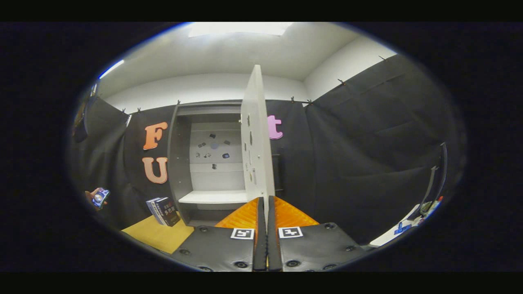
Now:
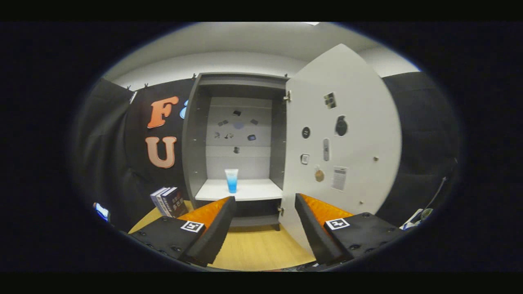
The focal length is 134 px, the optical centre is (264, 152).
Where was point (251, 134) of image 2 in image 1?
[225, 153]
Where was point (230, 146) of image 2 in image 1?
[209, 163]
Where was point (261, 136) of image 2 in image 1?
[234, 154]
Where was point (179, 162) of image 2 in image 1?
[170, 178]
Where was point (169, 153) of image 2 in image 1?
[163, 171]
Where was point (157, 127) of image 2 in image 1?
[151, 149]
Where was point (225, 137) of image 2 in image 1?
[204, 156]
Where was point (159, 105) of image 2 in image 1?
[151, 130]
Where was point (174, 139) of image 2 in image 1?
[165, 159]
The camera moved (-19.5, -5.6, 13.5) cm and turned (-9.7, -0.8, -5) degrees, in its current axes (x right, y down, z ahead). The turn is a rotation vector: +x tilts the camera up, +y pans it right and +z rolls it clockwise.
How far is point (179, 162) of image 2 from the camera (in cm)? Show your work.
In image 1: (170, 178)
Lens distortion: too large to triangulate
Depth by eye ≈ 83.8 cm
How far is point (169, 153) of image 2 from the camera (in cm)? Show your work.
In image 1: (163, 171)
Lens distortion: too large to triangulate
Depth by eye ≈ 81.4 cm
